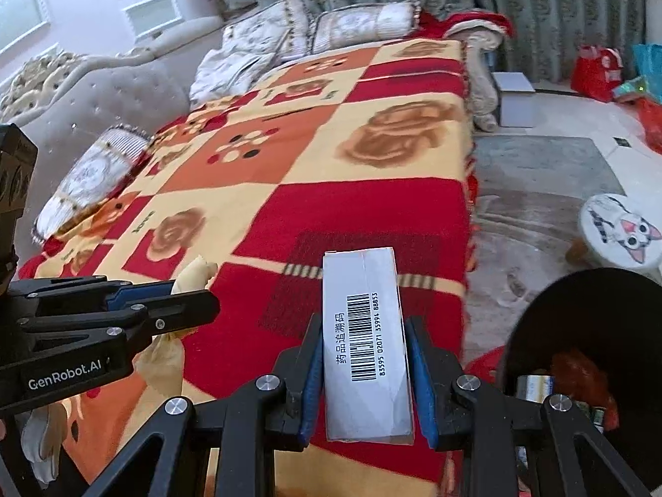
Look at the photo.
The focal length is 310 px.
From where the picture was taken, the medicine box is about 4 inches away.
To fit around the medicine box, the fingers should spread 1 inch.
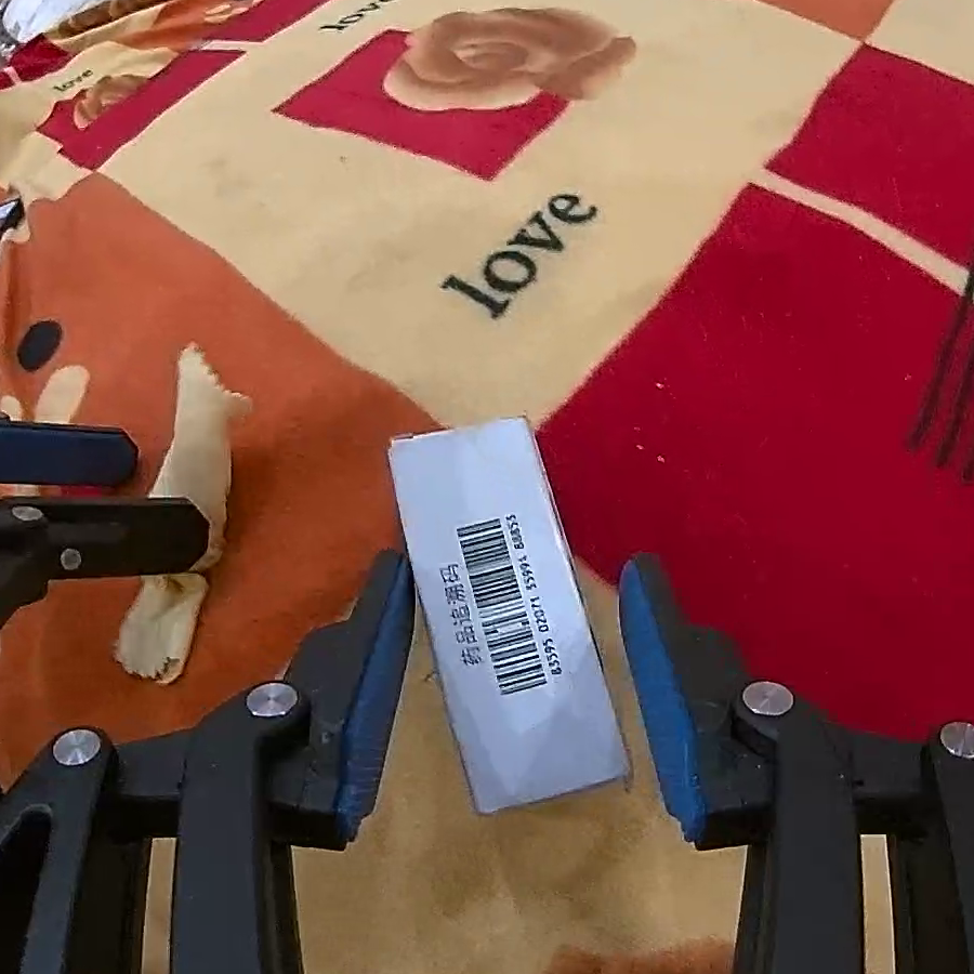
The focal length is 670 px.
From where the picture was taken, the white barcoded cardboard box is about 4 inches away.
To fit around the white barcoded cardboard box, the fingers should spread 1 inch.
